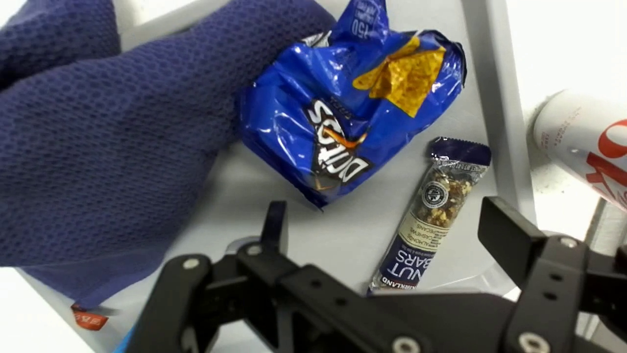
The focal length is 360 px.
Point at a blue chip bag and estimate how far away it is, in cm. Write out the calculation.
Position in the image: (358, 87)
Endpoints: (268, 163), (423, 31)
Size in the image = sqrt((423 - 268)^2 + (163 - 31)^2) = 204 px
Physical size: about 11.2 cm
Depth = focal length * physical size / size in the image = 360 * 11.2 / 204 = 19.8 cm
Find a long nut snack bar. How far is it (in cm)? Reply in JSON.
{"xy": [460, 157], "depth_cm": 26.3}
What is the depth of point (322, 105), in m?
0.204
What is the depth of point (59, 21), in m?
0.191
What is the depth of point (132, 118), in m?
0.183
